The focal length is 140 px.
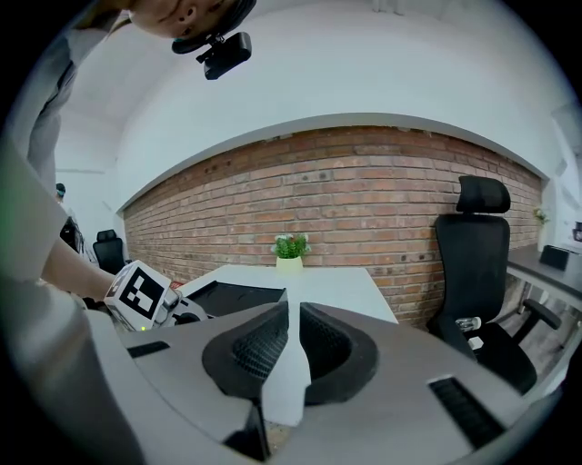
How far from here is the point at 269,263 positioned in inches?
30.10

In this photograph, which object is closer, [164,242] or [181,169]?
[181,169]

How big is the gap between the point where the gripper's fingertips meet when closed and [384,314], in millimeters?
351

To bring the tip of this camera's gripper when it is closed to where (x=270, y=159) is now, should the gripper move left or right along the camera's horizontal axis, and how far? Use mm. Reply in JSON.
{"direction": "left", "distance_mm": 111}

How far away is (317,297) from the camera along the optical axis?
1.412 feet

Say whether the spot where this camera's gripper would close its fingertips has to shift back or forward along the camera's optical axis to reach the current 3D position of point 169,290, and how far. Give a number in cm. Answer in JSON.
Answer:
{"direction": "forward", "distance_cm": 7.0}

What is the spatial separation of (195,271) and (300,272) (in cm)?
89.5

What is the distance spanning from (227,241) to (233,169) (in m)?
0.45

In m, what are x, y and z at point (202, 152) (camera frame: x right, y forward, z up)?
(-0.542, 0.675, 0.488)

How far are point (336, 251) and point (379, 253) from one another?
0.712 ft

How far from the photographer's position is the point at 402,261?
57.9 cm

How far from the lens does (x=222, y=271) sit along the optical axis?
735 mm

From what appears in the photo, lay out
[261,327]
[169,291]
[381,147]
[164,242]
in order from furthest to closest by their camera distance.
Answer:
[164,242] → [381,147] → [169,291] → [261,327]

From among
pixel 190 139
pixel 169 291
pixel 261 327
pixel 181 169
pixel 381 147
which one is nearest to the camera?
pixel 261 327

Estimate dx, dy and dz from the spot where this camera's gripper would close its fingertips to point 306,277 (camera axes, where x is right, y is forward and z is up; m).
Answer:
(0.071, 0.493, -0.151)

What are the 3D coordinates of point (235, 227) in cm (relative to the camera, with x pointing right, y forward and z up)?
(-34.7, 80.2, 3.0)

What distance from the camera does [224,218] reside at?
32.24 inches

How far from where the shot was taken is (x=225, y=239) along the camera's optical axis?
2.739 ft

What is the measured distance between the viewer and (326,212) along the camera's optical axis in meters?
0.66

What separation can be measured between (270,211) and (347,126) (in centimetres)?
61.4

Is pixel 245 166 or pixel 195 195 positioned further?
pixel 195 195

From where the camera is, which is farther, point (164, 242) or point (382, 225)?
point (164, 242)

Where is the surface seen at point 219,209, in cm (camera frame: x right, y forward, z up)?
(-46.8, 82.3, 15.0)

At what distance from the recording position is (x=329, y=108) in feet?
1.52

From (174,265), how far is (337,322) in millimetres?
1554

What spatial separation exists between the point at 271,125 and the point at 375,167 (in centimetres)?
53.5

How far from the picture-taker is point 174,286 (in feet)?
3.25
